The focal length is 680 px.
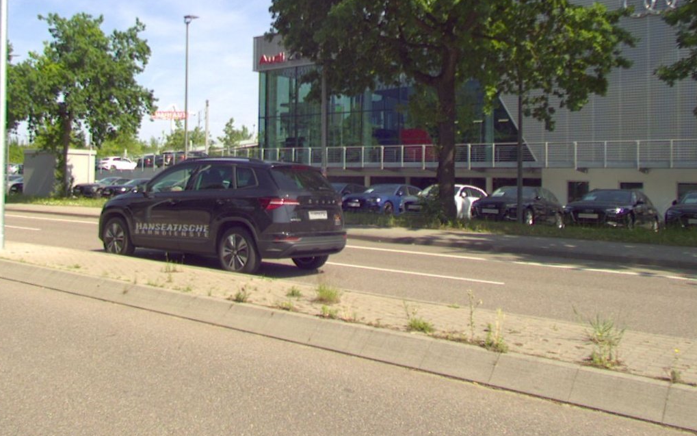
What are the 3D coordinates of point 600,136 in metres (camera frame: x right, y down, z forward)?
(12.45, -4.04, 35.60)

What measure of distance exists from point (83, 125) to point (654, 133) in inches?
1088

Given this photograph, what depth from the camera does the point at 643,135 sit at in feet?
113

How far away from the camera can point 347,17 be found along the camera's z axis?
1586cm

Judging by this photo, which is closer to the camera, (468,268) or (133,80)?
(468,268)

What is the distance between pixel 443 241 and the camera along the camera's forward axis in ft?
53.1

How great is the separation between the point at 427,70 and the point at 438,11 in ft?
11.5

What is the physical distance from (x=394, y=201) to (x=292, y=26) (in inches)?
374

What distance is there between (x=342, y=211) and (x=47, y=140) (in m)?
27.5

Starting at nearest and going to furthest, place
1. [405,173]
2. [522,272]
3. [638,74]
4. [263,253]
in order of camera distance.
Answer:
1. [263,253]
2. [522,272]
3. [638,74]
4. [405,173]

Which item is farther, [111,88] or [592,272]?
[111,88]

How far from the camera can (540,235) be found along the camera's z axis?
17.3 metres

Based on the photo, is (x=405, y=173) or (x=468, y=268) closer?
(x=468, y=268)

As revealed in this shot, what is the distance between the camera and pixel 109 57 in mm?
33154

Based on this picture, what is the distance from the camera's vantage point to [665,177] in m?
34.3

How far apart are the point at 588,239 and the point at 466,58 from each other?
523cm

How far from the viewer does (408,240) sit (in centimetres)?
897

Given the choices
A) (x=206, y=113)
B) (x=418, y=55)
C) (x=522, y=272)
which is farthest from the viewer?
(x=206, y=113)

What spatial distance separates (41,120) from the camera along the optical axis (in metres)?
30.1

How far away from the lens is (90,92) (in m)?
29.4

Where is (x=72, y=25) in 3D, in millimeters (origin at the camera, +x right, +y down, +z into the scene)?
(-13313, -9001, 31077)

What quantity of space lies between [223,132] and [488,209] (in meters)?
49.3

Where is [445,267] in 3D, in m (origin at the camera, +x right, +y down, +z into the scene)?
(1.54, 0.76, 11.51)
